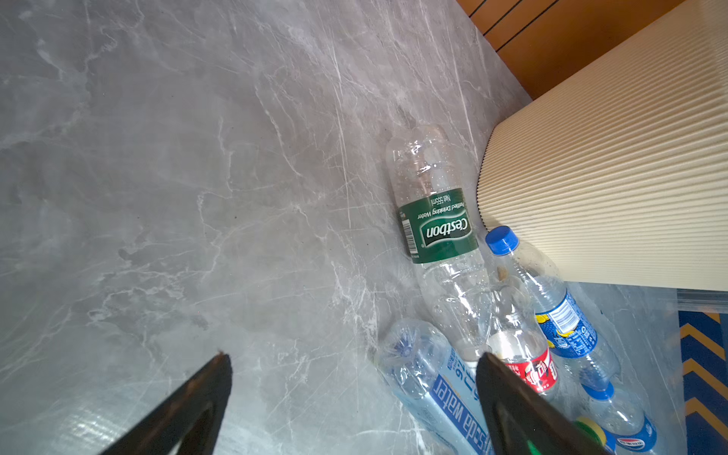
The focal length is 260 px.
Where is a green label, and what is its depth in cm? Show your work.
Position in the image: (436, 222)
Edges: (405, 236), (468, 218)
Size in pixels = sqrt((468 - 405)^2 + (236 - 218)^2) = 66 px
Real size ≈ 5.9 cm
Depth = focal length * real size / size in pixels = 260 * 5.9 / 66 = 23.2 cm
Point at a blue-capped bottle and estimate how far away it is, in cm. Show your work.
Position in the image: (577, 343)
Edges: (497, 227), (606, 385)
Size in pixels = sqrt((606 - 497)^2 + (385 - 227)^2) = 192 px
Real size ≈ 23.4 cm
Depth = focal length * real size / size in pixels = 260 * 23.4 / 192 = 31.7 cm
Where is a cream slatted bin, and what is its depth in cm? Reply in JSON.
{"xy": [605, 169], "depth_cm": 23.2}
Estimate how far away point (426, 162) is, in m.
0.24
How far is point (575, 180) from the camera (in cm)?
25.3
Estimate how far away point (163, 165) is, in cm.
18.8
